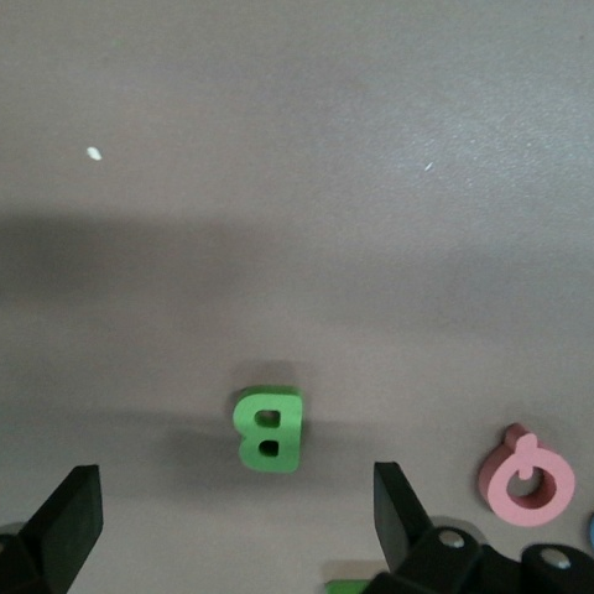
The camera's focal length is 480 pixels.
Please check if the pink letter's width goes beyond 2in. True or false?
False.
